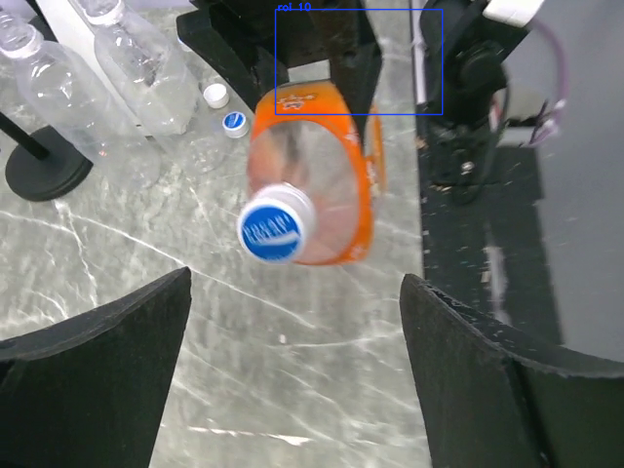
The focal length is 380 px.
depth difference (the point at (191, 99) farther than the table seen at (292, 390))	5.9 cm
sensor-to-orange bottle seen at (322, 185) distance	19.1 cm
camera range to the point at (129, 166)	43.6 cm
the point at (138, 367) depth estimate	10.5 cm
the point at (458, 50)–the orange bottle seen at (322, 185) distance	22.4 cm
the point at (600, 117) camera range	41.9 cm
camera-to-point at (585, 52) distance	45.9 cm
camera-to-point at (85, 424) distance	8.1 cm
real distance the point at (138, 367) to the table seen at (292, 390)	26.4 cm
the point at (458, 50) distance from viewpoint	32.4 cm
